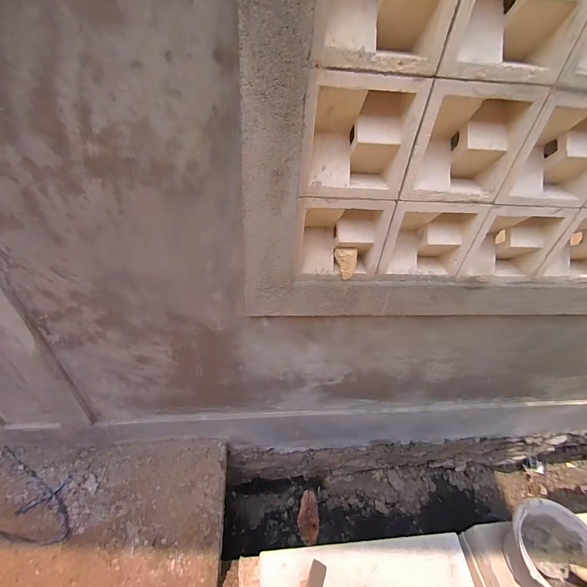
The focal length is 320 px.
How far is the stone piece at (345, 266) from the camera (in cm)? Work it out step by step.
Opposite edges: (345, 247), (345, 280)
Physical size ≈ 7.4 cm
Size in the image = 280 - 247 = 33 px
Depth = focal length · physical size / size in the image = 320 · 7.4 / 33 = 71.8 cm
